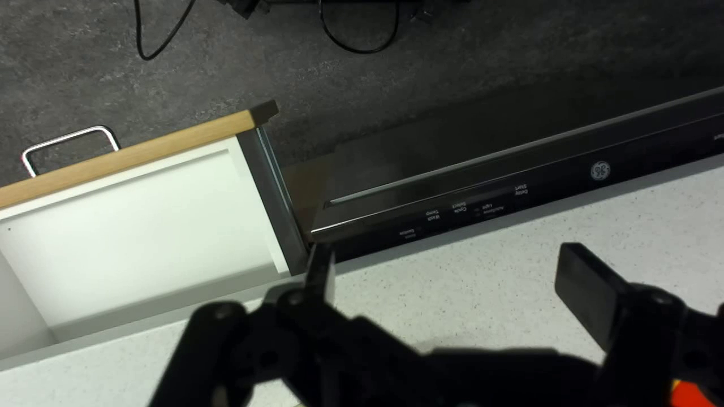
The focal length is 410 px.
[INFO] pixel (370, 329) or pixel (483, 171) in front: pixel (370, 329)
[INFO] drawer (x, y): (142, 226)
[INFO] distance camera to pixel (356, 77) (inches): 45.9
